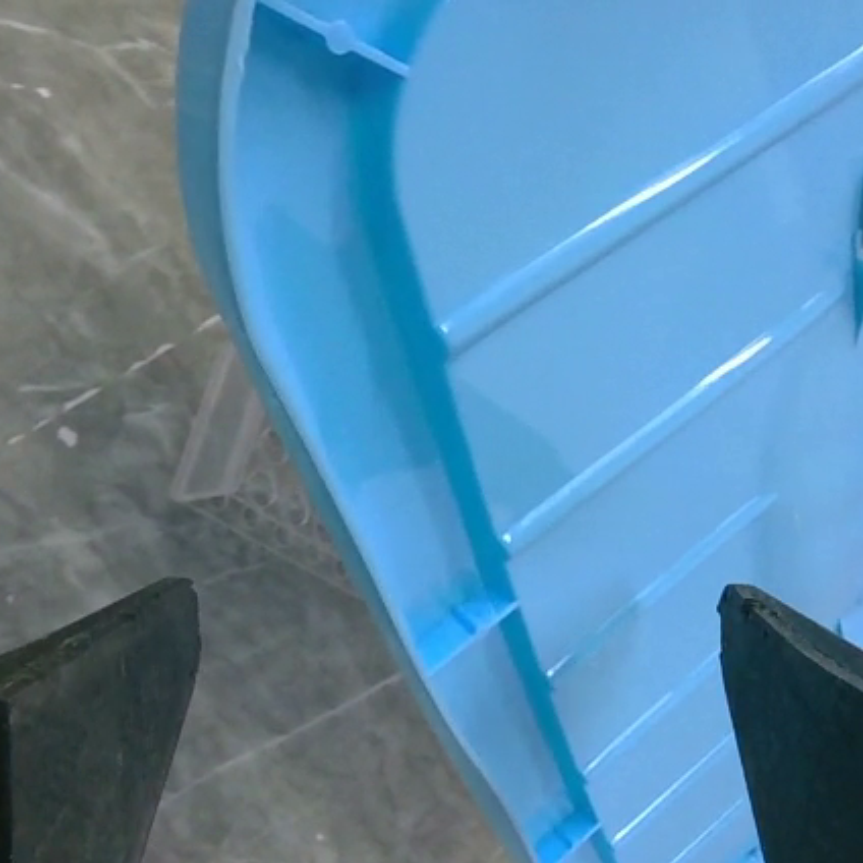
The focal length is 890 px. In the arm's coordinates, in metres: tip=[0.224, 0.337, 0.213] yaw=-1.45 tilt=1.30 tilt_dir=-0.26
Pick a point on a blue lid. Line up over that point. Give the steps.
Blue lid: pixel (672, 355)
Spot straight below the gripper: (454, 595)
Gap right in the image ~ 0.013 m
Gap up in the image ~ 0.039 m
Image right, in the arm's axes = (cos(yaw), sin(yaw)) = (cos(-1.45), sin(-1.45)) = (0.121, -0.993)
Image up, in the arm's axes = (-sin(yaw), cos(yaw)) = (0.993, 0.121)
Move = gap right * image right + gap up * image up = 0.013 * (0.121, -0.993) + 0.039 * (0.993, 0.121) = (0.040, -0.008) m
New position = tip + move = (0.224, 0.337) + (0.040, -0.008) = (0.264, 0.329) m
Distance to move = sqrt(0.040**2 + (-0.008)**2) = 0.041 m
Lined up before moving (within 0.02 m)? 0.041 >= 0.02, so no
